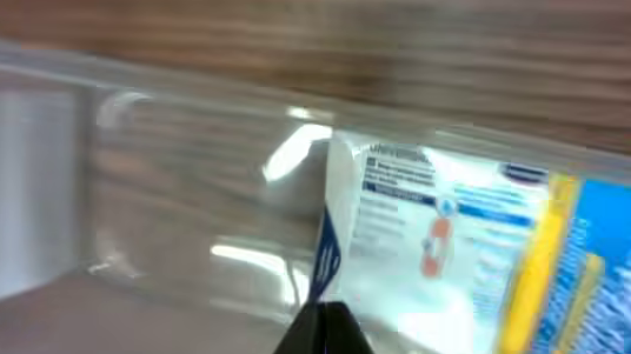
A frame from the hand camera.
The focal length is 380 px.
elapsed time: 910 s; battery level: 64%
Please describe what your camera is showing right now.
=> A blurry close-up shows a clear plastic container on a brown wood-grained surface, with a mostly white printed package and a blue and yellow item inside, and a dark gripper tip at the bottom edge.
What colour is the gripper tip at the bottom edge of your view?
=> Black
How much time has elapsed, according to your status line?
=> 910 seconds
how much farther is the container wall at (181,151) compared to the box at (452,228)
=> 0.05 m
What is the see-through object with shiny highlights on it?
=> A clear plastic container
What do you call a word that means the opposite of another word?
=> A word with the opposite meaning is called an antonym.
